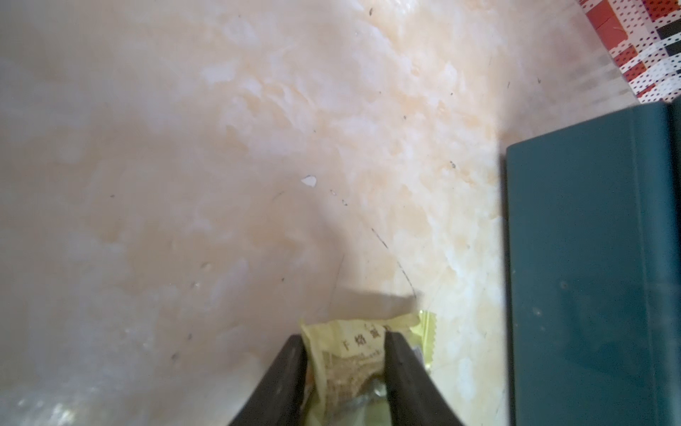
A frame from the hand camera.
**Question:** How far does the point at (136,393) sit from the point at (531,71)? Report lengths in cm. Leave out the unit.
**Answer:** 32.1

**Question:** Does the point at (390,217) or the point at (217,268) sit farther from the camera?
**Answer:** point at (390,217)

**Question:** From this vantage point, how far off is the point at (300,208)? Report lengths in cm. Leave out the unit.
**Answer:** 11.4

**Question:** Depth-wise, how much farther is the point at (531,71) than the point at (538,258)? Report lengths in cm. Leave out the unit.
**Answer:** 5.9

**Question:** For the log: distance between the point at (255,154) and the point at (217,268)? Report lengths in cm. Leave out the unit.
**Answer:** 4.8

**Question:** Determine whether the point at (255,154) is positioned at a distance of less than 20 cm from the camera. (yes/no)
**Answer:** Yes.

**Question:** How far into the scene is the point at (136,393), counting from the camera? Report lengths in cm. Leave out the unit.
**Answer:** 8.4

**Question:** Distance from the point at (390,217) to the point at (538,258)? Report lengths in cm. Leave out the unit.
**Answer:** 10.1

